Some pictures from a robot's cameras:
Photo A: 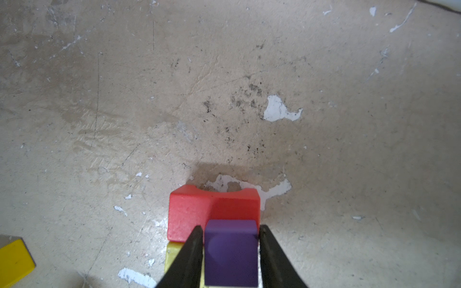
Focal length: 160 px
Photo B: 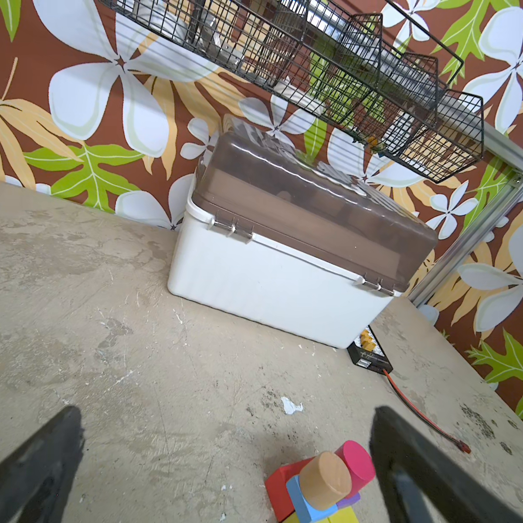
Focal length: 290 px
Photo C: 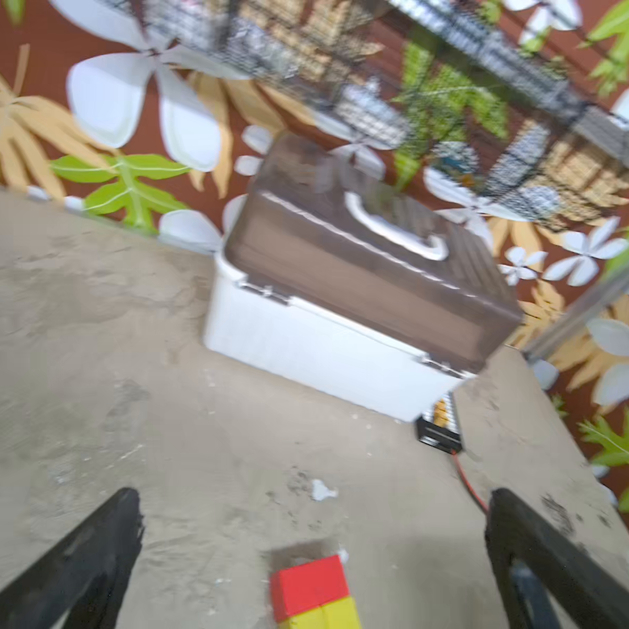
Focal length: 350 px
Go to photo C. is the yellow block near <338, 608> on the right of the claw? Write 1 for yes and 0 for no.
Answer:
1
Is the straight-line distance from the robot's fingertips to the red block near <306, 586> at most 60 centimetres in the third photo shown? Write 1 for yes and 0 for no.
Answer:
1
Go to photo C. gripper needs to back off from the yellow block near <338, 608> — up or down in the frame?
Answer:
up
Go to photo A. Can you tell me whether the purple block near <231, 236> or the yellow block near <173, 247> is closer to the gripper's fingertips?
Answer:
the purple block
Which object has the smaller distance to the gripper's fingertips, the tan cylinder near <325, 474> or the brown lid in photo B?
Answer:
the tan cylinder
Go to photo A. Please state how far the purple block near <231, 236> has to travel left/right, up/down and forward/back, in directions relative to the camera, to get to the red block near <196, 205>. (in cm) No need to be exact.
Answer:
left 2 centimetres, then up 1 centimetre, then forward 2 centimetres
